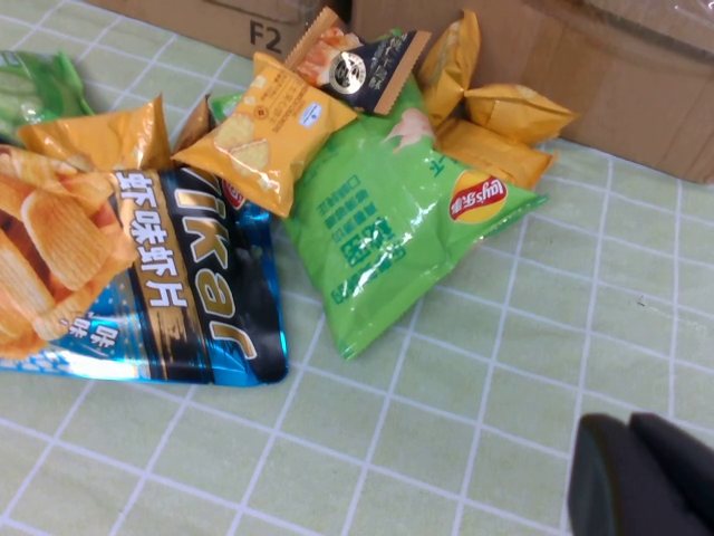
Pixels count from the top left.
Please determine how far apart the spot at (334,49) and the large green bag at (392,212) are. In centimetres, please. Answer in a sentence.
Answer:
Going straight from the spot at (334,49) to the large green bag at (392,212) covers 11.2 centimetres.
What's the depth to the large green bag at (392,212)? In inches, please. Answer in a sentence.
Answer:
In this image, the depth of the large green bag at (392,212) is roughly 14.0 inches.
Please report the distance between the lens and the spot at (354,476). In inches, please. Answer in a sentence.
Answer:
The spot at (354,476) is at a depth of 12.9 inches.
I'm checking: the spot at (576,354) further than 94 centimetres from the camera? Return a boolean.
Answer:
False
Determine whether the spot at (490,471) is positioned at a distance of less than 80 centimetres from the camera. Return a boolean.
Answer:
True
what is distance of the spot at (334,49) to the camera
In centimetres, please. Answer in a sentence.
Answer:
The spot at (334,49) appears at a camera distance of 39.7 centimetres.
